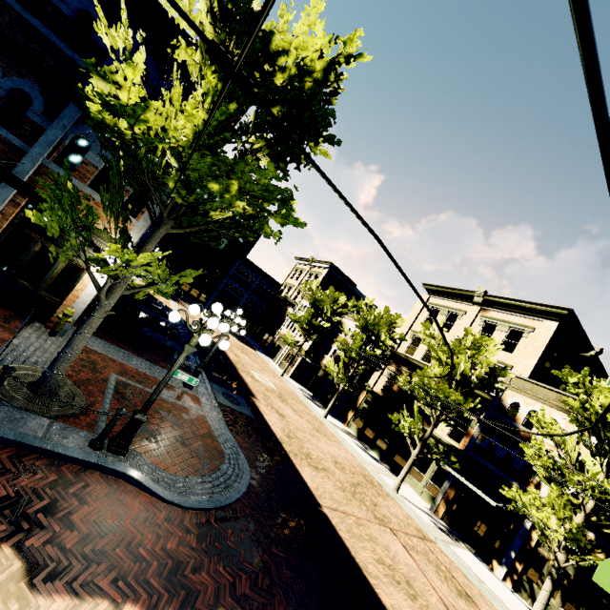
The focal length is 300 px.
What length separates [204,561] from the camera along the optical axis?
5.41 metres

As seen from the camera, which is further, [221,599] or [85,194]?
[85,194]

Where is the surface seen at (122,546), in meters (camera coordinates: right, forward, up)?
(-2.83, 4.73, -3.74)

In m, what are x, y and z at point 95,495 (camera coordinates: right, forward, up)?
(-3.61, 5.26, -3.28)

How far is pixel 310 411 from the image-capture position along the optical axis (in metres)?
24.1

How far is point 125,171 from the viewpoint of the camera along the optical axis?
7102 mm

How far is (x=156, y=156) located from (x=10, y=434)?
5438 millimetres

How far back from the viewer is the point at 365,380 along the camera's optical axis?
1133 inches

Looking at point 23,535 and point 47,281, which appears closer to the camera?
point 23,535

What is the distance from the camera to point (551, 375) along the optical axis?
2069 centimetres

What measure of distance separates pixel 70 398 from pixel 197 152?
6.14 metres

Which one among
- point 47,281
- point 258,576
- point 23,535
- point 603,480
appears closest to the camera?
point 23,535

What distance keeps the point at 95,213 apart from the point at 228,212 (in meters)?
3.24

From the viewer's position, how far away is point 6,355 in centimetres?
696

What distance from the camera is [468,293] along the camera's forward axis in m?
24.8

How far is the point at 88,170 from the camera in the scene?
9.01m

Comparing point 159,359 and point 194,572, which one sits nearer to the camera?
point 194,572

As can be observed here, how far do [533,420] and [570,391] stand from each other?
6.56 feet

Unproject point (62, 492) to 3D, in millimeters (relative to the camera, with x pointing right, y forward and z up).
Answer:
(-3914, 4922, -3022)

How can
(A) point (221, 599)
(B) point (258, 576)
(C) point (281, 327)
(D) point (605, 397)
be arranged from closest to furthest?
(A) point (221, 599), (B) point (258, 576), (D) point (605, 397), (C) point (281, 327)

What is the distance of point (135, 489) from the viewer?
593 centimetres

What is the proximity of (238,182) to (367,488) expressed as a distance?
15.3 metres

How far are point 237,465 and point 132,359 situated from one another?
5.54m
